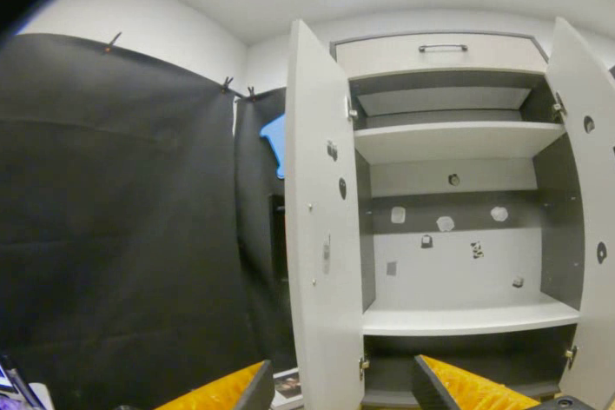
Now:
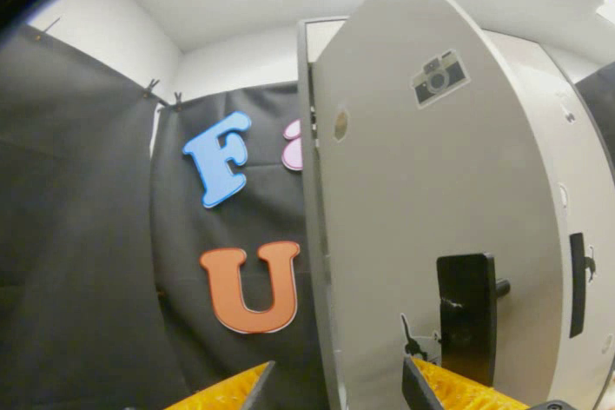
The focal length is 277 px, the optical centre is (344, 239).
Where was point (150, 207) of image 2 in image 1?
[234, 178]
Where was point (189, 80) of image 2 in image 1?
[258, 73]
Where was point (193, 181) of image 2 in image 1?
[269, 158]
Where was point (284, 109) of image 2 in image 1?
hidden
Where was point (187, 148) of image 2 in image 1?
[263, 131]
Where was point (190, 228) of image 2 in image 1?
[267, 194]
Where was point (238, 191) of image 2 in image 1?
hidden
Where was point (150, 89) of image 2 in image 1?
[226, 85]
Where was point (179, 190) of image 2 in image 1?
[258, 164]
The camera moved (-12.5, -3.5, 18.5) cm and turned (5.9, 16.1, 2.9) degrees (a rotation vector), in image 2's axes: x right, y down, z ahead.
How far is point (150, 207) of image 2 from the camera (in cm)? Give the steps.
Match in image 1: (234, 178)
Lens distortion: too large to triangulate
Estimated depth ≈ 74.7 cm
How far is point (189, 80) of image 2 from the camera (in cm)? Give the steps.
Match in image 1: (258, 73)
Lens distortion: too large to triangulate
Estimated depth ≈ 108.2 cm
